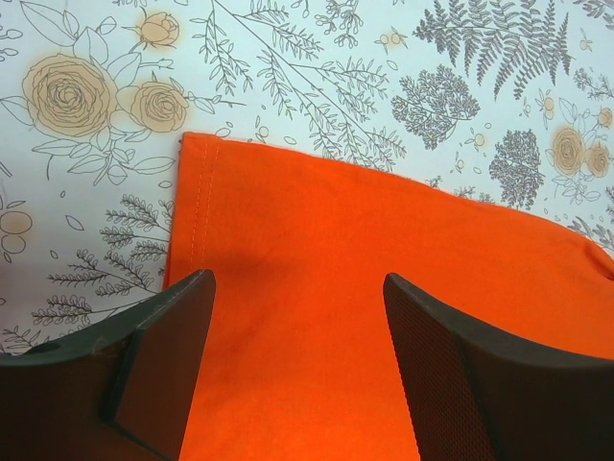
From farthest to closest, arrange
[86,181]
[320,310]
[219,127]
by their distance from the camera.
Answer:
[320,310], [219,127], [86,181]

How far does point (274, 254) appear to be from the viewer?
218 millimetres

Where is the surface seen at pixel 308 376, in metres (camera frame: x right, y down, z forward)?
(0.005, 0.086, 0.228)

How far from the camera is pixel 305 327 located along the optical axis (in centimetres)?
22.6

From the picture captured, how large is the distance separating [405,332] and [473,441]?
45mm

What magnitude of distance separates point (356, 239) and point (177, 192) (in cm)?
11.1

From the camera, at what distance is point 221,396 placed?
0.684 feet

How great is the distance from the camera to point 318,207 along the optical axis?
22.8 centimetres

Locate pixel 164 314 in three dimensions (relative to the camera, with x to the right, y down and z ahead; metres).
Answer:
(-0.035, 0.021, 0.098)

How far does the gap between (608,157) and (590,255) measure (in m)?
0.093

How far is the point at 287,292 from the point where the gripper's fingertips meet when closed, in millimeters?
74

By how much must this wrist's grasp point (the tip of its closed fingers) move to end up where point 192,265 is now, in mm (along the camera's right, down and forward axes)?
(-56, -1, 53)

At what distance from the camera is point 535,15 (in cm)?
29.0

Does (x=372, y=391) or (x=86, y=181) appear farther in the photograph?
(x=372, y=391)

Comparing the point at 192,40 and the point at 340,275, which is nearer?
the point at 192,40

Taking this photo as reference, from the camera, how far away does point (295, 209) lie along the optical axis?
0.222 m

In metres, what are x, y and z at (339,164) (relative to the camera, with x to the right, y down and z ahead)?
(0.024, -0.043, 0.232)

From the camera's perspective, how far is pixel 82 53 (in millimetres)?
181

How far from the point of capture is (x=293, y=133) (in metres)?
0.222

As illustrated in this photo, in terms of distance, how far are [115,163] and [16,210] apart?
1.92 inches

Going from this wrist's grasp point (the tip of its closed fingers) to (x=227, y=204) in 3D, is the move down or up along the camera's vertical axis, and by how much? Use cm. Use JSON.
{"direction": "up", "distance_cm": 3.4}

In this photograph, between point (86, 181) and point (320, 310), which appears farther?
point (320, 310)

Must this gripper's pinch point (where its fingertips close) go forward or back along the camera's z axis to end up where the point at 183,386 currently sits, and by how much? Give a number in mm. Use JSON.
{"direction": "back", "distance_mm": 36}

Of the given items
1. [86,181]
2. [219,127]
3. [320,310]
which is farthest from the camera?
[320,310]

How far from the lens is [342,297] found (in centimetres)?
23.4

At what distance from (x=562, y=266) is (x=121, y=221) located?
32.9cm

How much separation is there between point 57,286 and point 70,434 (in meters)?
0.143
